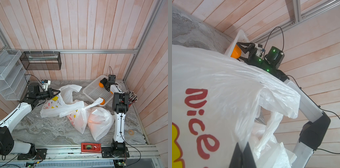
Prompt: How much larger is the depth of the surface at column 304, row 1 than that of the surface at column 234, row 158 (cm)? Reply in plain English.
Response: About 53.2 centimeters.

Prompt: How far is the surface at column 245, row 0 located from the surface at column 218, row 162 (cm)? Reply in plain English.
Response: Somewhere around 54.9 centimeters.

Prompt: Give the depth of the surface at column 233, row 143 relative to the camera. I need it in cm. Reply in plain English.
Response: I'd estimate 10.3 centimeters.

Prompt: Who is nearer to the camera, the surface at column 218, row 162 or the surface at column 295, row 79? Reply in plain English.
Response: Looks like the surface at column 218, row 162.

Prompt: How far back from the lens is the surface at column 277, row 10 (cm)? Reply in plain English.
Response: Approximately 60.7 centimeters.

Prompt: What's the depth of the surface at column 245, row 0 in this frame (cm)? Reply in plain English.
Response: It's about 46.9 centimeters away.

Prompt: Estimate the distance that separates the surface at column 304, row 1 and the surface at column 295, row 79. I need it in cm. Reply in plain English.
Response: It comes to 40.6 centimeters.

